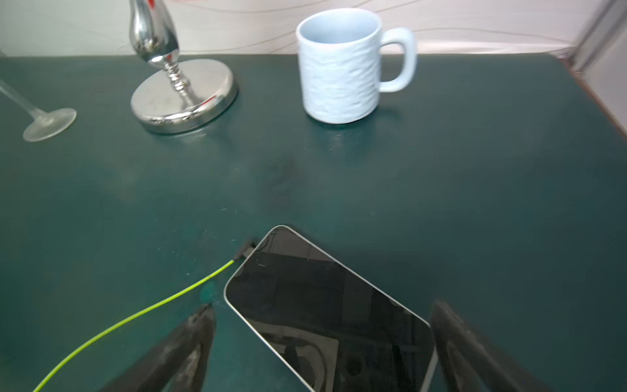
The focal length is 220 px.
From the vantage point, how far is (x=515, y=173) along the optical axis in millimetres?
226

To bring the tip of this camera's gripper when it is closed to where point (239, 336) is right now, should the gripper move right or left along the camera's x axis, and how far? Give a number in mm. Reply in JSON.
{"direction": "left", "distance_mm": 60}

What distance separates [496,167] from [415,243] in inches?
5.06

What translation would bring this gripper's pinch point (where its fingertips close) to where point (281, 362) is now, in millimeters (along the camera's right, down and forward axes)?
(-27, 60, 57)

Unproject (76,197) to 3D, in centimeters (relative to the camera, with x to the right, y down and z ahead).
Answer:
(-28.4, 0.6, 25.6)

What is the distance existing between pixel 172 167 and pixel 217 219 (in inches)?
4.25

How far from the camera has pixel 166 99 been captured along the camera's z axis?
12.73 inches

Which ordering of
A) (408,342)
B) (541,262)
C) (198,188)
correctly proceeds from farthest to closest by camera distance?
1. (198,188)
2. (541,262)
3. (408,342)

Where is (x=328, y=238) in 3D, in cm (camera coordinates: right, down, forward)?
(0.9, 4.0, 20.2)

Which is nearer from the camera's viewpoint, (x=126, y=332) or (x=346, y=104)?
(x=126, y=332)

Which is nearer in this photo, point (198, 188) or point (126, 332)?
point (126, 332)

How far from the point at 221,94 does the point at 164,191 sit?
15.3 centimetres

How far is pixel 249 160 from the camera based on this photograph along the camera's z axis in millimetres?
268

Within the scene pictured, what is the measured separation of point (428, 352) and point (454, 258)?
7.2 cm

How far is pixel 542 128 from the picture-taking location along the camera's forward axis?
258 millimetres

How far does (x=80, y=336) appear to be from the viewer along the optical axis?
0.564 feet

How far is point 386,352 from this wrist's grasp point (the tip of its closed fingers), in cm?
8.8

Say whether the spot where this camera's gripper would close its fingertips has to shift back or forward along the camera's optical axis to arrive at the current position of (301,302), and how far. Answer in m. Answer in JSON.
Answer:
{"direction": "forward", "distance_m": 0.078}

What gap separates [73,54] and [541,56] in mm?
950

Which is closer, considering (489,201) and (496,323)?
(496,323)

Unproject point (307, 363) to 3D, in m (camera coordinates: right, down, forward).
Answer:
(-0.008, 0.110, 0.150)

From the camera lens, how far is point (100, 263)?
0.206 metres

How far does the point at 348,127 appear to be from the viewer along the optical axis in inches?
11.35

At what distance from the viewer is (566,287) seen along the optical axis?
16.4 cm

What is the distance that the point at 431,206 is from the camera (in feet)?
0.697

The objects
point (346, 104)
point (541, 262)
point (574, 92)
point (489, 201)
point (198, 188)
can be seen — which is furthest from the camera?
point (574, 92)

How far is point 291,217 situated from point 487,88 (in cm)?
32.5
